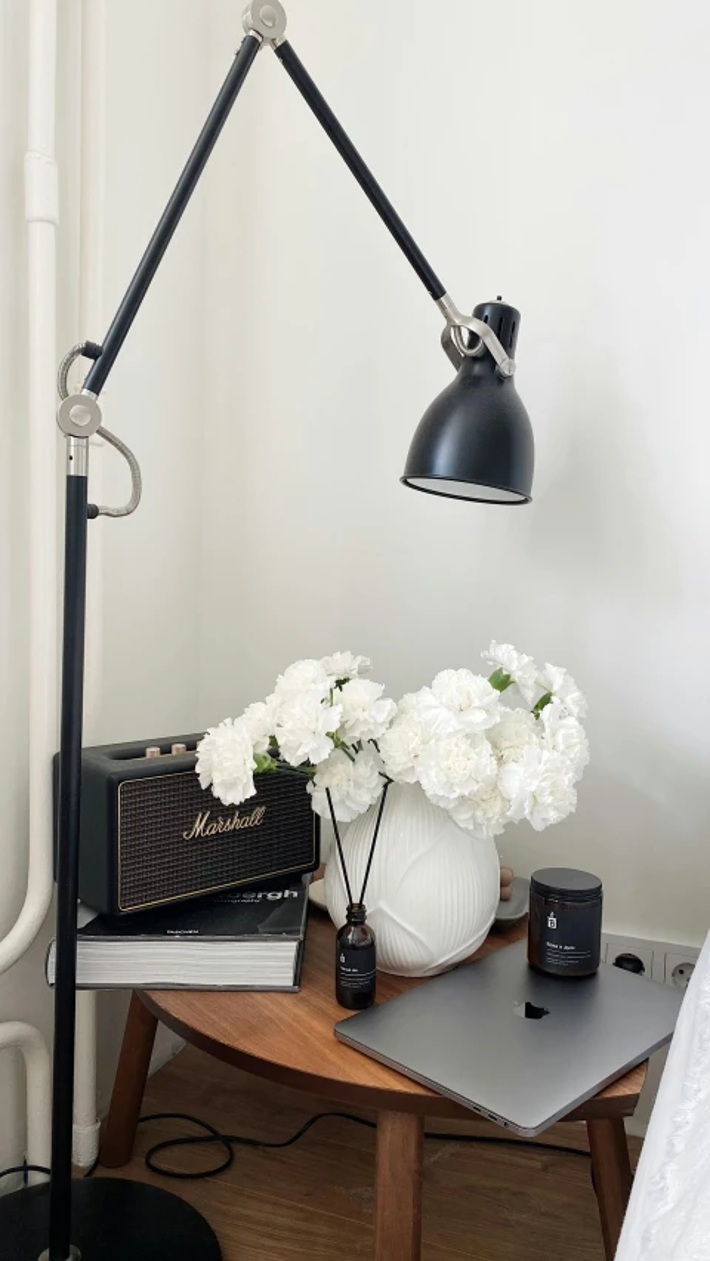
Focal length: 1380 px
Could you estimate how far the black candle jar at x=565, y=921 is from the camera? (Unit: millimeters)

Close to 1412 millimeters.

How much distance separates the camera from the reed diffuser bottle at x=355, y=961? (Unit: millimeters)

The reed diffuser bottle at x=355, y=961 sits about 1348 millimeters away.

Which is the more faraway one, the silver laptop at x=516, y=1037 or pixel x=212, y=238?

Farther: pixel x=212, y=238

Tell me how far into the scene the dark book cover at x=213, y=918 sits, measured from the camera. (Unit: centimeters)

The camera is 146.1 centimeters from the dark book cover at x=213, y=918.

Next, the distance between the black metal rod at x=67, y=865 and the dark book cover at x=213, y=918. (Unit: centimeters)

Around 21.8 centimeters, point to point.

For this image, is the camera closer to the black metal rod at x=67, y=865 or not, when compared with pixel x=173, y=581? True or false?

True

